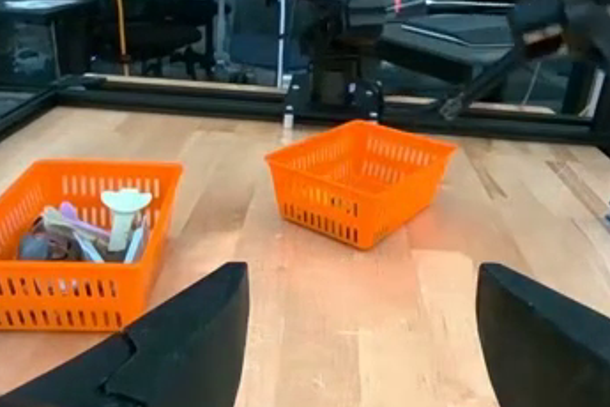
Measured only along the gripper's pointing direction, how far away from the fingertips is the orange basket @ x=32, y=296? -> approx. 19.1cm
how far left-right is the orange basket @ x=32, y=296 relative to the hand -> 17.0cm left
